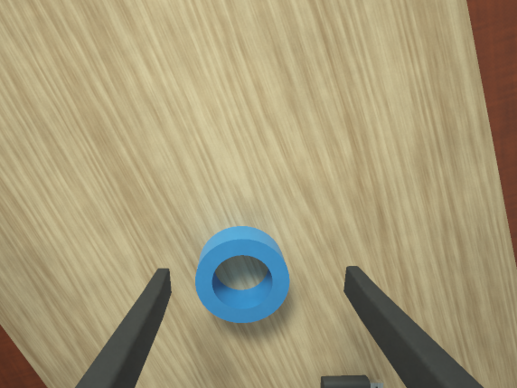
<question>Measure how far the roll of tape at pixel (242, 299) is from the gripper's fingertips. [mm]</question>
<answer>About 42 mm.</answer>
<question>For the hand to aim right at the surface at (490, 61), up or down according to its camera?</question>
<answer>Up.</answer>
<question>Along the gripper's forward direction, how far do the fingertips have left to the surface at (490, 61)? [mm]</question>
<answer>Roughly 43 mm.</answer>
